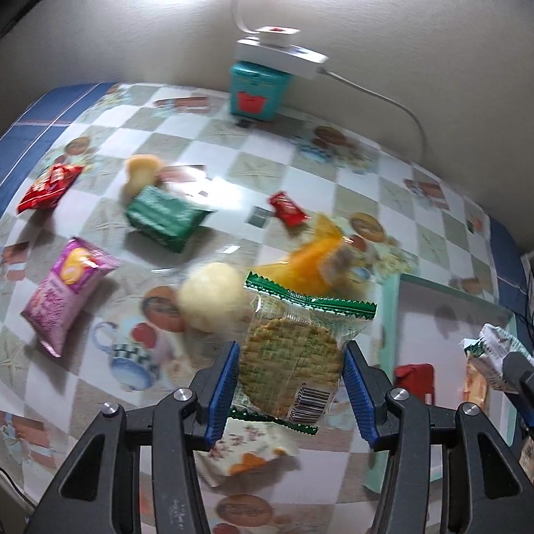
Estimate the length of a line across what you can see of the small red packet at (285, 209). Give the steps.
Physical span ≈ 4.2 cm
Endpoints: (272, 196), (300, 224)
Span in pixels = √((300 - 272)² + (224 - 196)²) = 40 px
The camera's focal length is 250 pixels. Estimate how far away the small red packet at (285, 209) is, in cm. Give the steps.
Depth = focal length × physical span / span in pixels = 250 × 4.2 / 40 = 26.2 cm
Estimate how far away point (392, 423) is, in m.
0.067
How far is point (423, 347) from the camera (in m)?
0.258
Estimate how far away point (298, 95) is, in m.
0.330
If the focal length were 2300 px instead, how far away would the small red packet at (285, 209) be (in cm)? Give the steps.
Depth = focal length × physical span / span in pixels = 2300 × 4.2 / 40 = 241.5 cm
